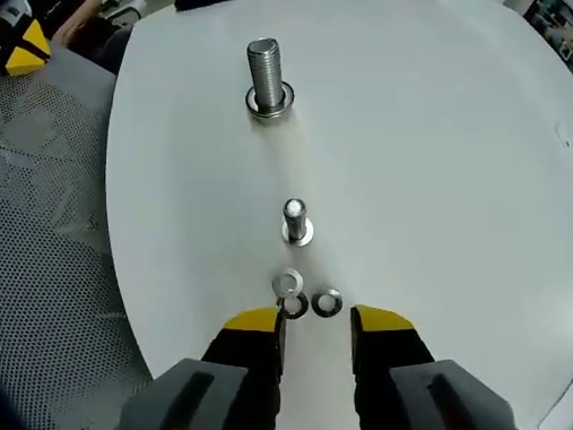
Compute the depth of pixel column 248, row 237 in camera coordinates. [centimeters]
about 15.3 cm
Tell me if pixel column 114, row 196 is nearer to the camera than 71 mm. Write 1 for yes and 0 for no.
0
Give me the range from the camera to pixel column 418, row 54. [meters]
about 0.191 m
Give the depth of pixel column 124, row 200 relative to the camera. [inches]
about 6.5 in
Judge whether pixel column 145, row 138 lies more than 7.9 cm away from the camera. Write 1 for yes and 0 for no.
1
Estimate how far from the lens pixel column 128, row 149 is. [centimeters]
about 17.6 cm
